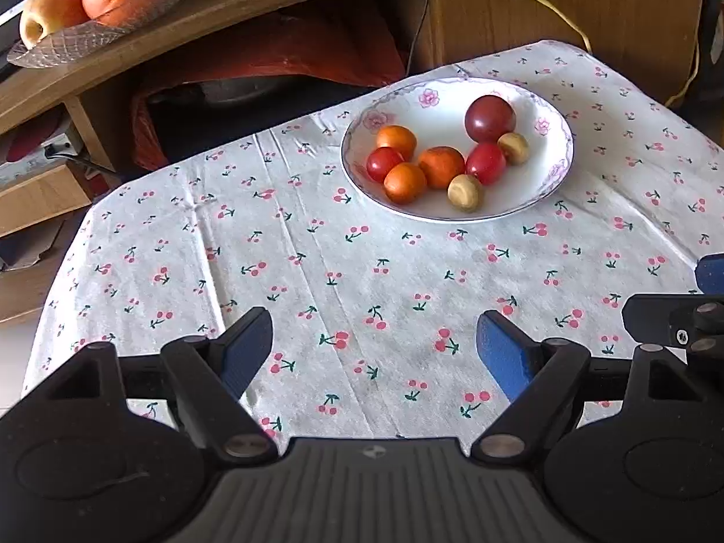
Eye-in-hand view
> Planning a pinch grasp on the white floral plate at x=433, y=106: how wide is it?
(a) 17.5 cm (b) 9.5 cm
(a)
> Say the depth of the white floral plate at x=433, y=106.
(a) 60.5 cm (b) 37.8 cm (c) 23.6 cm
(b)
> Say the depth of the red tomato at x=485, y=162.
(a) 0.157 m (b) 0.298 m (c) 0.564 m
(b)
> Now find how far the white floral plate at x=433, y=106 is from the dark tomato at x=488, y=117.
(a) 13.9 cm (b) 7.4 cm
(b)
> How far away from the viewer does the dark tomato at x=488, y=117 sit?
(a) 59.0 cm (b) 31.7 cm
(b)
